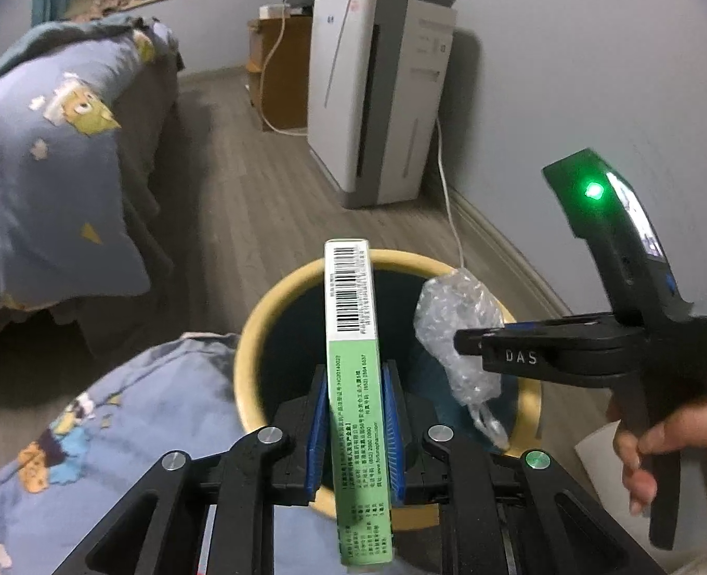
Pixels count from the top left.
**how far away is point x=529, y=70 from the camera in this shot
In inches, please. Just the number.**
18.4

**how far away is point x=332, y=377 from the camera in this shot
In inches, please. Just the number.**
4.1

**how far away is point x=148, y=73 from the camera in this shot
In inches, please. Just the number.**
26.9

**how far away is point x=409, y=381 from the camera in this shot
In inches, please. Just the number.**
17.1

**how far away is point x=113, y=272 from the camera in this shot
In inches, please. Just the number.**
14.1

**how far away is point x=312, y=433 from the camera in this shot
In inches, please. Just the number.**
3.2

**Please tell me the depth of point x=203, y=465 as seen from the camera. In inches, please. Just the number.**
2.6

